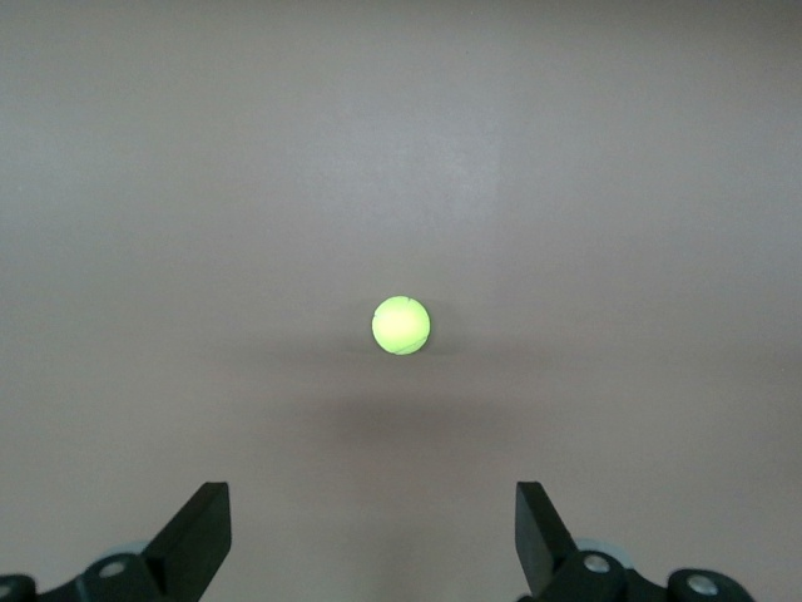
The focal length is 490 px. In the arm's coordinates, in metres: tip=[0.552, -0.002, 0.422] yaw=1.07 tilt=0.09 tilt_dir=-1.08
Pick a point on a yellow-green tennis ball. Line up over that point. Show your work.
Yellow-green tennis ball: at (402, 325)
Spot straight below the gripper: (412, 307)
Offset right in the picture ≈ -0.011 m
Offset up in the picture ≈ -0.018 m
Picture right, in the arm's axes = (cos(yaw), sin(yaw)) = (cos(1.07), sin(1.07)) = (0.480, 0.877)
Picture up, in the arm's axes = (-sin(yaw), cos(yaw)) = (-0.877, 0.480)
Move = offset right * picture right + offset up * picture up = -0.011 * (0.480, 0.877) + (-0.018) * (-0.877, 0.480) = (0.011, -0.018) m
New position = tip + move = (0.552, -0.002) + (0.011, -0.018) = (0.563, -0.020) m
Length of the move = sqrt(0.011^2 + (-0.018)^2) = 0.021 m
Lined up before the move (within 0.02 m)? 0.021 >= 0.02, so no
